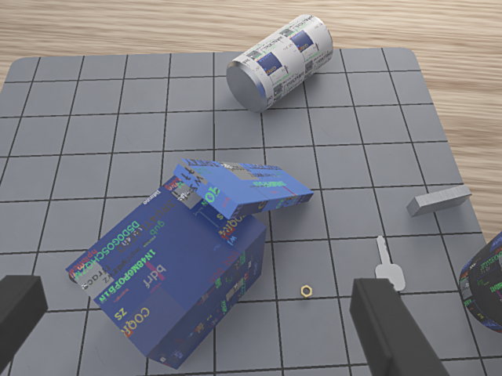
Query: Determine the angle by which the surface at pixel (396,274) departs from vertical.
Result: 90°
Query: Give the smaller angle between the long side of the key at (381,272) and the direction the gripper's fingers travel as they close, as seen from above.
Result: 87°
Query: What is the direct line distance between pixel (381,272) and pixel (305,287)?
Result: 7.5 centimeters
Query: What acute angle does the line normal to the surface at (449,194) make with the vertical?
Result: 1°
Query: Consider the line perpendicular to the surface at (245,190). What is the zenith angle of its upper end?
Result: 51°
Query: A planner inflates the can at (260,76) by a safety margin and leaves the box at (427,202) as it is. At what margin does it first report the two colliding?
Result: 18.0 centimeters
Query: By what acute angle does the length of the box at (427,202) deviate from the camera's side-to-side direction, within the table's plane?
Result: 15°
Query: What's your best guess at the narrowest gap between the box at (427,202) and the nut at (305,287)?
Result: 13.1 centimeters
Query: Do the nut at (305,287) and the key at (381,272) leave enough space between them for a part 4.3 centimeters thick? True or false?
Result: true
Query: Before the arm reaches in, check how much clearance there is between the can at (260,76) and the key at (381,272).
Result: 18.3 centimeters
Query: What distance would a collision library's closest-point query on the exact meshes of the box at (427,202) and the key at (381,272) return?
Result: 4.0 centimeters
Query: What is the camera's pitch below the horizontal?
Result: 61°
